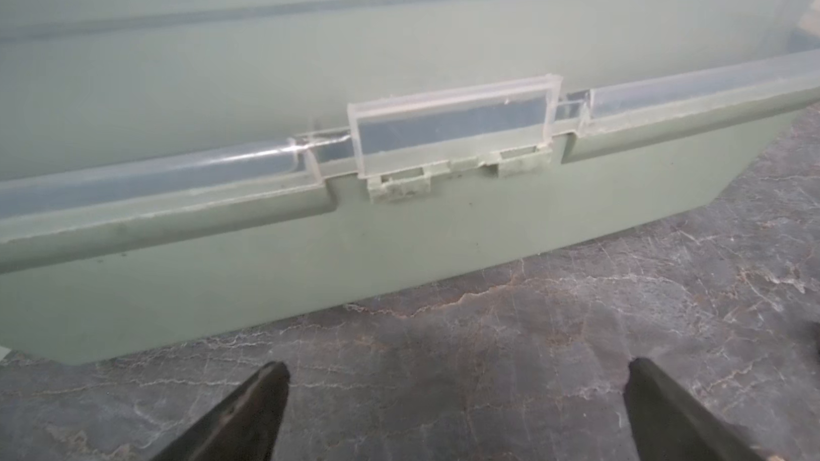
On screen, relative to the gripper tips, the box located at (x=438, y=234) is higher.
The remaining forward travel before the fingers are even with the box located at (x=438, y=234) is 6.8 centimeters.
